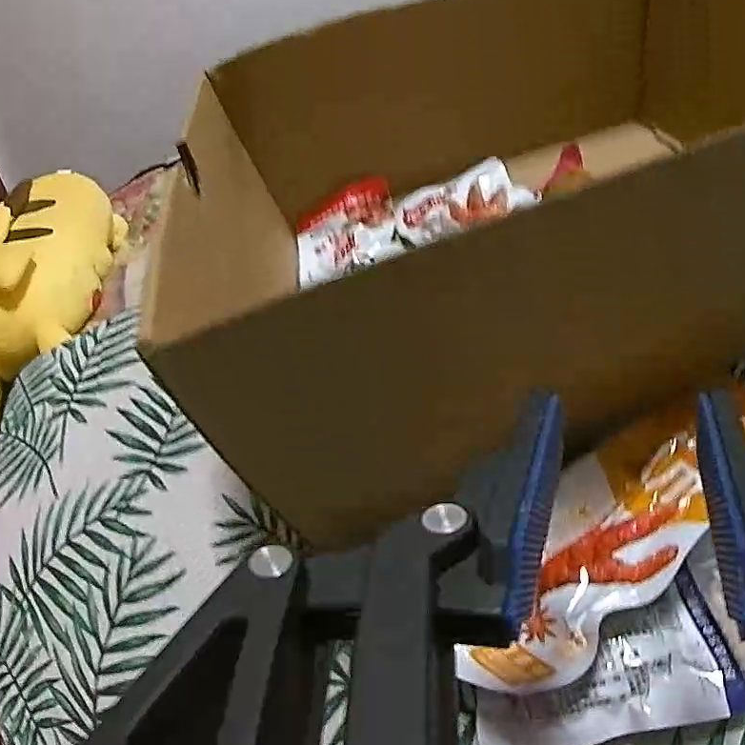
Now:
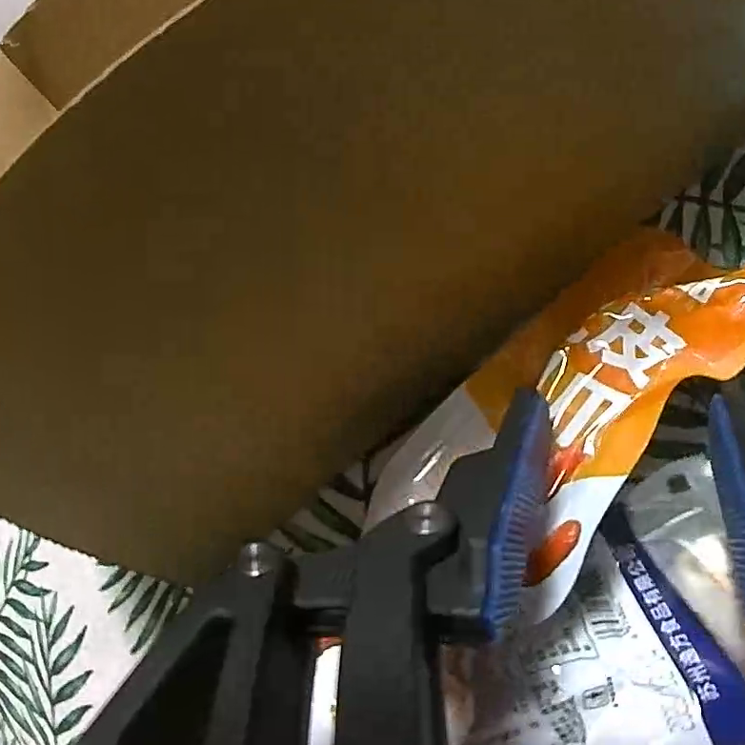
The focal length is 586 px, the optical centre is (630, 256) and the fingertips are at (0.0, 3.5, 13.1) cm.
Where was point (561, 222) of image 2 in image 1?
[662, 351]
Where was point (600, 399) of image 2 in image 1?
[688, 474]
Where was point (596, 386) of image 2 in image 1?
[690, 469]
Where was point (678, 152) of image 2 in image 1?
out of view
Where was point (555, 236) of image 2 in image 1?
[656, 361]
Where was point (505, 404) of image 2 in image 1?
[619, 469]
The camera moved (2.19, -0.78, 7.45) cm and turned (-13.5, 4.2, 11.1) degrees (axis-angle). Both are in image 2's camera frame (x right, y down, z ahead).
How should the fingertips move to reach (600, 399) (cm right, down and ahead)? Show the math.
In image 1: (688, 474)
Lens distortion: too large to triangulate
Depth ≈ 12.8 cm
Right of the camera = (x − centre x) × depth ÷ focal length = (600 − 630) × 12.8 ÷ 586 = -0.7 cm
Down from the camera = (y − centre y) × depth ÷ focal length = (399 − 256) × 12.8 ÷ 586 = 3.1 cm
From the fingertips = (right, down, depth) − fingertips = (-0.7, 3.1, 12.8) − (0.0, 3.5, 13.1) = (-0.7, -0.4, -0.3) cm
Between the fingers? yes
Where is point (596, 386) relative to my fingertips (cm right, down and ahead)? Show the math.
In image 1: (690, 469)
Lens distortion: too large to triangulate
Depth ≈ 13.1 cm
Right of the camera = (x − centre x) × depth ÷ focal length = (596 − 630) × 13.1 ÷ 586 = -0.8 cm
Down from the camera = (y − centre y) × depth ÷ focal length = (386 − 256) × 13.1 ÷ 586 = 2.9 cm
From the fingertips = (right, down, depth) − fingertips = (-0.8, 2.9, 13.1) − (0.0, 3.5, 13.1) = (-0.8, -0.6, 0.0) cm
Between the fingers? yes
